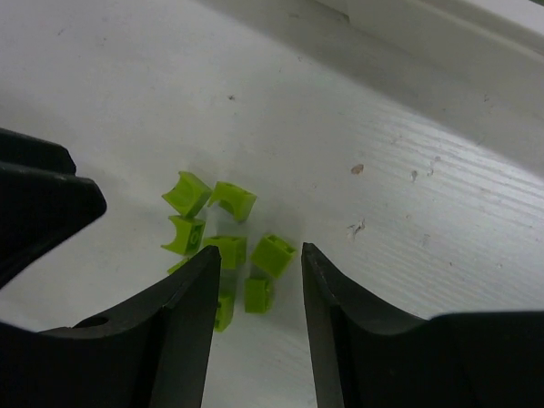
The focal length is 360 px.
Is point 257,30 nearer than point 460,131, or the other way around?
point 460,131

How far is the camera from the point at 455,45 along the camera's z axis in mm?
126

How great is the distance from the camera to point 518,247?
14.8 centimetres

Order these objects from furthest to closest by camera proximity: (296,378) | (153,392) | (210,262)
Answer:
(296,378), (210,262), (153,392)

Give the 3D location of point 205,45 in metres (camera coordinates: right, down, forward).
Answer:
(-0.033, -0.079, 0.179)

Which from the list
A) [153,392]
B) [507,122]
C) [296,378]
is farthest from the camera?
[296,378]

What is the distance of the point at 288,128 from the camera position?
170 mm

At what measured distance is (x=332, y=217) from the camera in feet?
0.54

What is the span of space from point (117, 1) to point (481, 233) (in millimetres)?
213

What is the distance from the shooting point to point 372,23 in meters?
0.15

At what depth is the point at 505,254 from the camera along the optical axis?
14.9 cm

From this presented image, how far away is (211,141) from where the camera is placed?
179 millimetres

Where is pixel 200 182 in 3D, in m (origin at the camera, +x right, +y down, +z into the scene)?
(-0.035, -0.010, 0.177)

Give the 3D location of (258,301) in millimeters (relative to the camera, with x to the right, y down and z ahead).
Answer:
(-6, 46, 168)

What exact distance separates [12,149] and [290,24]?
0.416 ft

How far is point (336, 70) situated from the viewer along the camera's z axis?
164mm

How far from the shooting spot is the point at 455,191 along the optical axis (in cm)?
15.3

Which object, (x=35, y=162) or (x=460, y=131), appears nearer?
(x=35, y=162)

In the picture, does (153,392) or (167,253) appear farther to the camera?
(167,253)

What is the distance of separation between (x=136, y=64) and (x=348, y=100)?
4.43 inches

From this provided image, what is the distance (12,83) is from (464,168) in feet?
0.81

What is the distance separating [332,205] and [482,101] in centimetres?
7.7

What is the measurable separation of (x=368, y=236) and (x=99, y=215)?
110 millimetres
